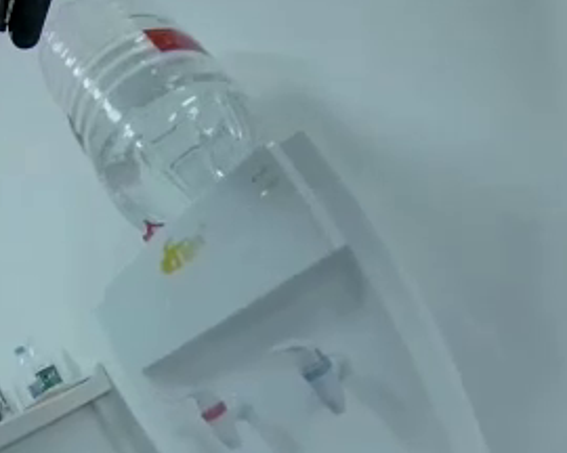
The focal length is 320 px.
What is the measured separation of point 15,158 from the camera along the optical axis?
81.6cm

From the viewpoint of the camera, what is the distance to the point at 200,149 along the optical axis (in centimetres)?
36.2

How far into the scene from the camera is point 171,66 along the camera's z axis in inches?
14.89

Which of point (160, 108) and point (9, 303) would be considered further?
point (9, 303)

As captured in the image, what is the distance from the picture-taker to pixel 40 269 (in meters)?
0.76

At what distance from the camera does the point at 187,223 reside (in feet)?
0.90

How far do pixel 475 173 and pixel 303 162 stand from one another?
0.43m

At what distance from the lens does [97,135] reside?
14.60 inches

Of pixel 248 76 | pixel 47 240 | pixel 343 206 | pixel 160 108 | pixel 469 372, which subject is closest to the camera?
pixel 343 206

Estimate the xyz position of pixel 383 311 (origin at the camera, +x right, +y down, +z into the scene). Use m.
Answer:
(0.079, 0.063, 0.245)

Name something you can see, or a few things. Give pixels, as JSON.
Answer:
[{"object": "clear bottle", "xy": [150, 118]}]

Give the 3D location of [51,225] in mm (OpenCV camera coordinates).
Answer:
(-645, -33, 753)

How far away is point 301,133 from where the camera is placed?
264 mm

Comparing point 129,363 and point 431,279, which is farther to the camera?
point 431,279

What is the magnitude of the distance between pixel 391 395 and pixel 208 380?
0.573ft

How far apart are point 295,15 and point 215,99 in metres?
0.39

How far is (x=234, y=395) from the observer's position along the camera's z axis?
0.929 feet

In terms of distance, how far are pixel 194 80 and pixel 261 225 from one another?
23.9cm
